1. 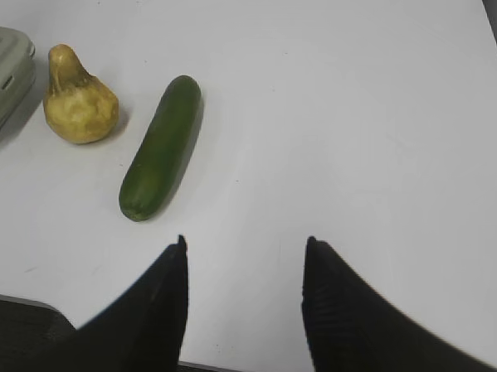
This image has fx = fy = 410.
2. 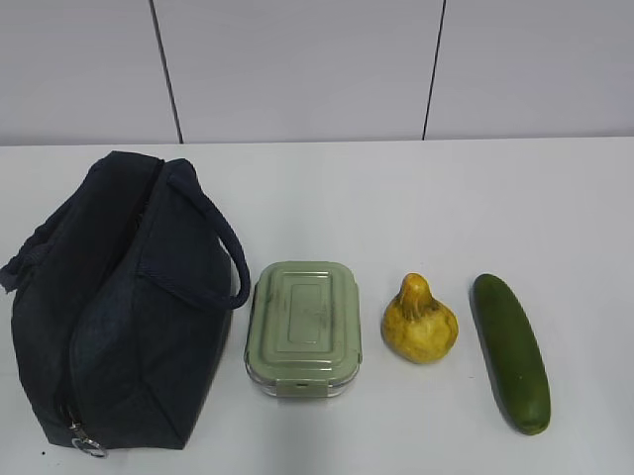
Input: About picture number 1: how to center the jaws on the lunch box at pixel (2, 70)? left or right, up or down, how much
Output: 21.9 cm to the left and 1.3 cm up
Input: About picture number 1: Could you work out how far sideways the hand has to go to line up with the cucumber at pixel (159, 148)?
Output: 7.4 cm to the left
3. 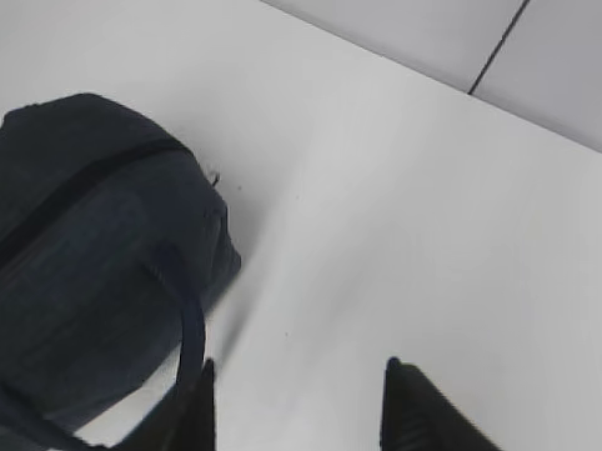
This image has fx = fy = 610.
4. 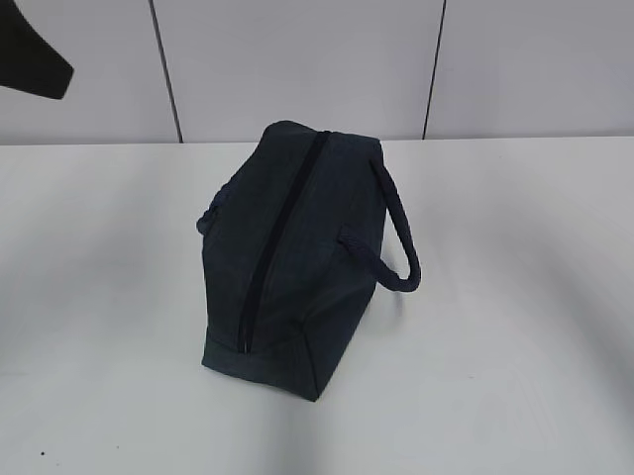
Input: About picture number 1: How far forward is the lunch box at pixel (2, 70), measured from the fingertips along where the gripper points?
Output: about 29.2 cm
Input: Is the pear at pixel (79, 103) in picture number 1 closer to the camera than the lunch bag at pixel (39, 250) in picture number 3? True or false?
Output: false
